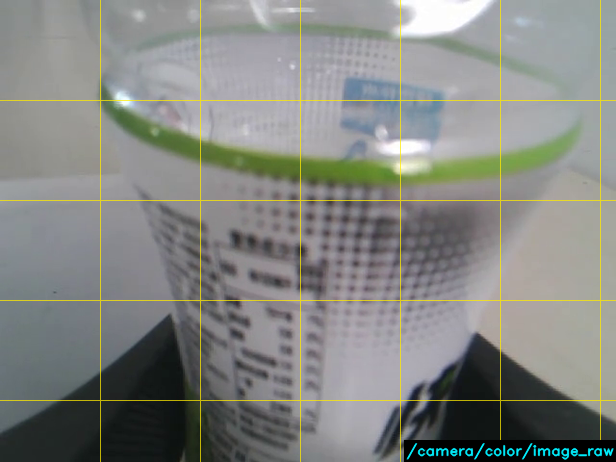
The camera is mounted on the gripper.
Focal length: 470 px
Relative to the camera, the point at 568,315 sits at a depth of 9.8 inches.
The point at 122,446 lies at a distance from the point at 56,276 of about 7.8 inches.
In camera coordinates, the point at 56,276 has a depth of 9.6 inches.
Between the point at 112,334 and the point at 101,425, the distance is 6.1 inches.
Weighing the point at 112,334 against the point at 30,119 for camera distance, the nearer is the point at 112,334.
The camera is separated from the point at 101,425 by 2.7 inches.
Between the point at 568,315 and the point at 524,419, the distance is 8.2 inches.
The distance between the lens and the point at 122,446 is 2.9 inches.
